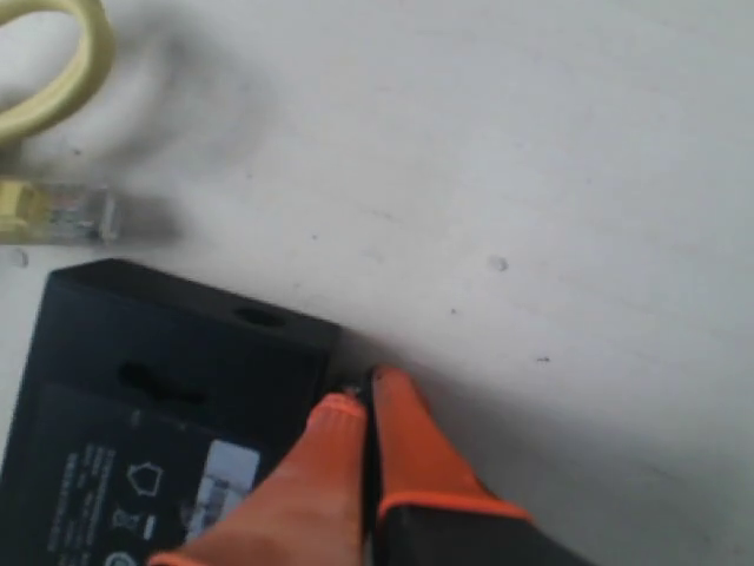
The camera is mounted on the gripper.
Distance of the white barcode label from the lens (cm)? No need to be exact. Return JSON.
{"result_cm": 10}

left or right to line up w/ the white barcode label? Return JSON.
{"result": "left"}

